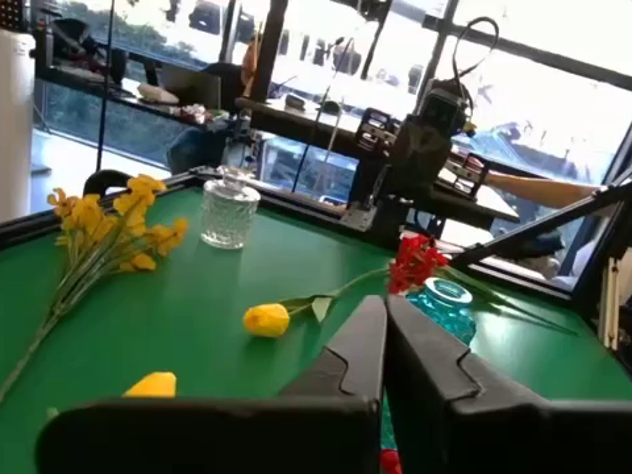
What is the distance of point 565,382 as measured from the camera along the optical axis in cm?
47.6

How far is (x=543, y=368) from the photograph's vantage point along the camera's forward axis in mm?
492

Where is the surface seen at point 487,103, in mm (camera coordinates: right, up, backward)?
(1346, 1045, -3245)

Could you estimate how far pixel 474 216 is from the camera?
40.78 inches

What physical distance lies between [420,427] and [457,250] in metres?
0.720

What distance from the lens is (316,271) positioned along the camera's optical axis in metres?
0.583

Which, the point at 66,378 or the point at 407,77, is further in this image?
the point at 407,77

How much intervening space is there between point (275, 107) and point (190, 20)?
255.7cm

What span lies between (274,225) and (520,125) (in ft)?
10.356

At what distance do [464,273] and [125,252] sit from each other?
0.528 m

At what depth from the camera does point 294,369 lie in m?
0.378

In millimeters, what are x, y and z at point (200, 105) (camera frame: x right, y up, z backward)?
(-577, 661, -2197)

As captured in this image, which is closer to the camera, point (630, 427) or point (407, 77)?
point (630, 427)

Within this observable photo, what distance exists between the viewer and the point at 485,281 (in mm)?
720

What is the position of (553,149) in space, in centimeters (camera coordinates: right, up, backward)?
(187.9, 69.3, -323.5)

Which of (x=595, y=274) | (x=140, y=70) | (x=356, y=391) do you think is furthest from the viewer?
(x=140, y=70)

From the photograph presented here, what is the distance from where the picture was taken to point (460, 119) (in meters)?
0.560

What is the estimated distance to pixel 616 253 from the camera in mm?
659

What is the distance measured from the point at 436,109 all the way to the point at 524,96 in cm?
307.5

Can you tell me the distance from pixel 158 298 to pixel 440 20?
3.314 metres

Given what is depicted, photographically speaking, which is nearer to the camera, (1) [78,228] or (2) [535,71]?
(1) [78,228]

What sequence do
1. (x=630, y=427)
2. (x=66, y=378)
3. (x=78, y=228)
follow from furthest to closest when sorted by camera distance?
1. (x=78, y=228)
2. (x=66, y=378)
3. (x=630, y=427)

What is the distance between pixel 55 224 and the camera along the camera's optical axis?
49.9 cm
